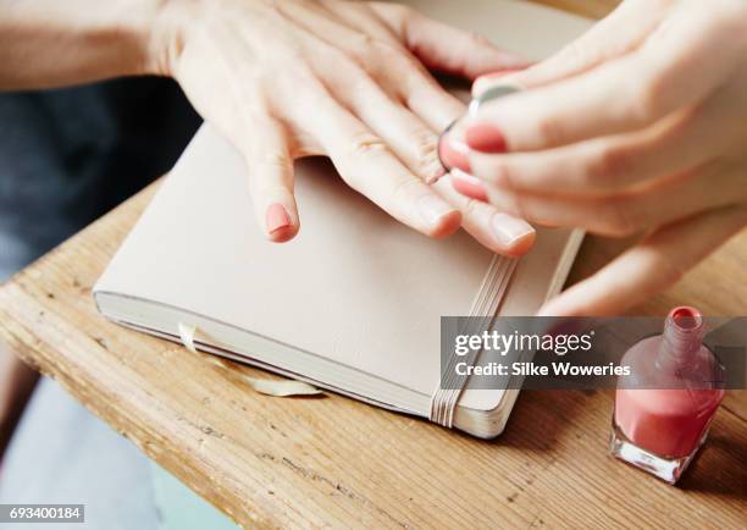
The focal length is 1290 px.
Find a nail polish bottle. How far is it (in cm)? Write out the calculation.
Position in the image: (667, 397)
Endpoints: (648, 471), (690, 308)
Apparent span = √((690 - 648)² + (471 - 308)²) = 168 px
Physical span ≈ 5.5 cm
Depth = focal length × physical span / apparent span = 1290 × 5.5 / 168 = 42.2 cm
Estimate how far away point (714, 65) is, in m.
0.335
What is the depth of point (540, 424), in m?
0.455
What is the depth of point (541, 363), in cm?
46.7
